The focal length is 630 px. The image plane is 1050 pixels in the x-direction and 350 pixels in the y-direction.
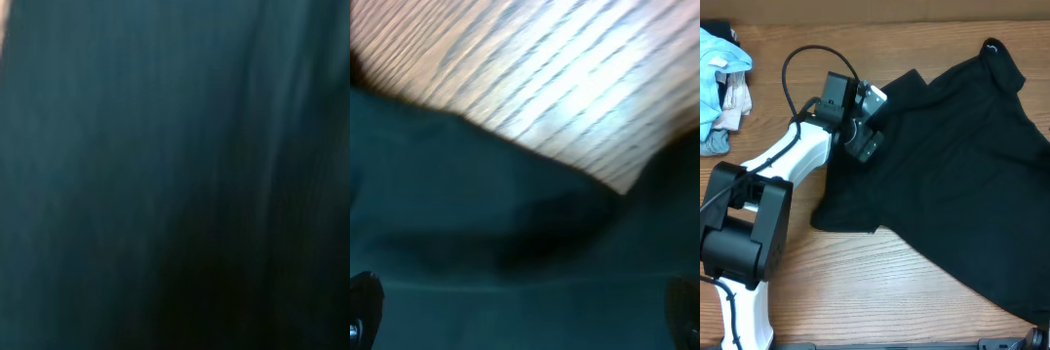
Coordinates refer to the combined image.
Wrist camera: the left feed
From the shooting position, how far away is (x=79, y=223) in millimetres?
123

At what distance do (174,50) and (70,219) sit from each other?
1.52 inches

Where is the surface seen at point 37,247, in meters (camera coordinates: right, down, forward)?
(-0.027, 0.014, 0.125)

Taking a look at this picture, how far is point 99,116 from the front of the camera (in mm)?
123

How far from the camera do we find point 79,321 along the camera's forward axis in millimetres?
123

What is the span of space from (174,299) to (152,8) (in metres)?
0.06

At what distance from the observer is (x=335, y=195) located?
113 mm

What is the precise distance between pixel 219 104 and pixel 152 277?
0.04 meters

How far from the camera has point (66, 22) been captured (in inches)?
4.91

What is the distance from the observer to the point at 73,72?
12.4 centimetres

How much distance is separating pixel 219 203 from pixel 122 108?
0.03m

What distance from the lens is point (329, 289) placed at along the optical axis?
0.11 m

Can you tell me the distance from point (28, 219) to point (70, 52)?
0.03 meters

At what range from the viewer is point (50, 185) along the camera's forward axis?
0.409 ft

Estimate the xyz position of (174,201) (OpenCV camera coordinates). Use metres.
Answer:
(0.000, 0.005, 0.120)

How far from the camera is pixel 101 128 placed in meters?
0.12

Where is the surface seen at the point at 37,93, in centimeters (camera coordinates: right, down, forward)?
(-2.7, -1.6, 12.6)
